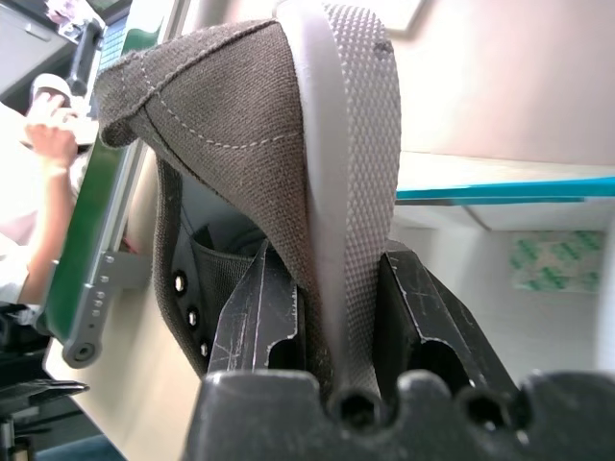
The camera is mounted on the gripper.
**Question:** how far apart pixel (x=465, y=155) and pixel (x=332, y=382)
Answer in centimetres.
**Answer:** 22.8 centimetres

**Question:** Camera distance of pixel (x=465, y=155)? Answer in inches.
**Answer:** 10.2 inches

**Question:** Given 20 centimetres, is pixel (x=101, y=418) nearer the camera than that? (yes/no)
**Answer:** no

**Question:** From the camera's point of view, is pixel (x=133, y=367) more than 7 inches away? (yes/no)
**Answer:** yes

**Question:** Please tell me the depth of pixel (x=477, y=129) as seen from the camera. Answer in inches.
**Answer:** 10.1 inches

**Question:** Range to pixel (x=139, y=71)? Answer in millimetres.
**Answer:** 80 millimetres

